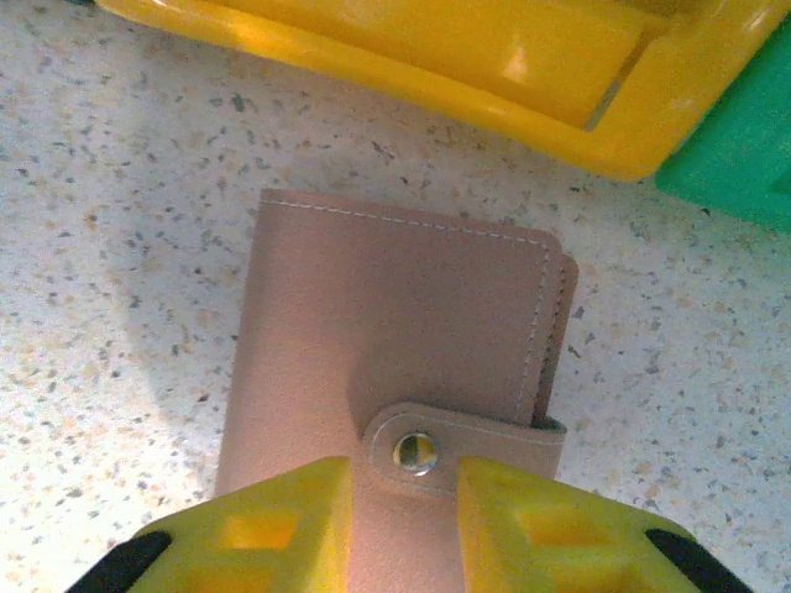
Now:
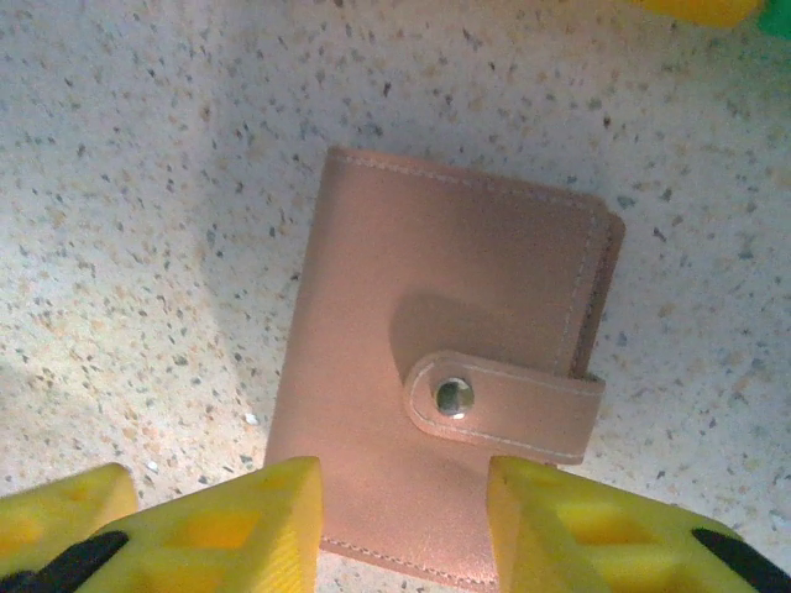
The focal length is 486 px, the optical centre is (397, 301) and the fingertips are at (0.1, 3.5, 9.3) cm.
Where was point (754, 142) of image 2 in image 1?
[655, 263]
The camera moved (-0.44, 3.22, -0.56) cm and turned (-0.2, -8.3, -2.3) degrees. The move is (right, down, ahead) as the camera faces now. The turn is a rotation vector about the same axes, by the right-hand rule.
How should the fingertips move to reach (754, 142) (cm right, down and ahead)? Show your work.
Same point in image 1: (655, 263)
Lens distortion: small
Without the rotation = (655, 263) rotated by (0.2, 8.3, 2.3) degrees = (755, 270)
Disparity in y = 270 - 142 = 128 px
Pixels from centre = 270 - 301 = -31 px
Depth = (focal length * move down - pixels from centre * move ahead) / disparity = (486 * 3.22 - (-31) * (-0.56)) / 128 = (1564.92 - 17.36) / 128 = 1547.56 / 128 = 12.1 cm
Right of the camera ≈ 9.1 cm
Down from the camera ≈ -4.0 cm
From the fingertips = (right, down, depth) - fingertips = (9.1, -4.0, 12.1) - (0.1, 3.5, 9.3) = (9.0, -7.5, 2.8) cm
Between the fingers? no
